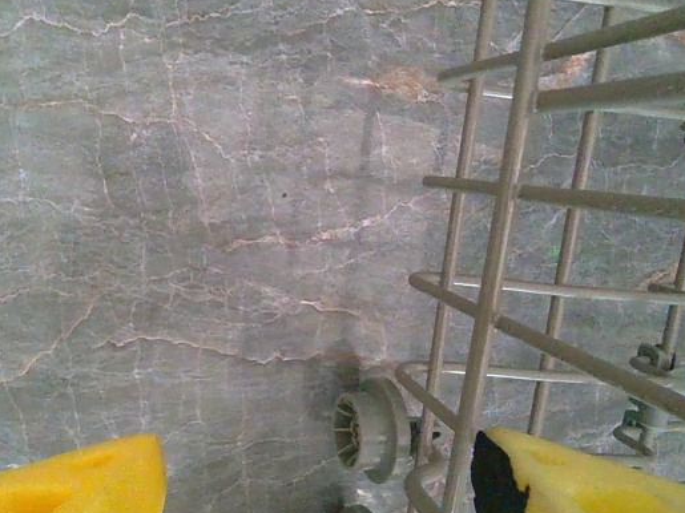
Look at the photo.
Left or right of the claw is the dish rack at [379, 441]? From what I can see, right.
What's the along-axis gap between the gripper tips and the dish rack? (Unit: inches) 2.2 inches.
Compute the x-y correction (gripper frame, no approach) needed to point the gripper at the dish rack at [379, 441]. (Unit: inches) Move 0.8 inches to the right and 2.0 inches down.
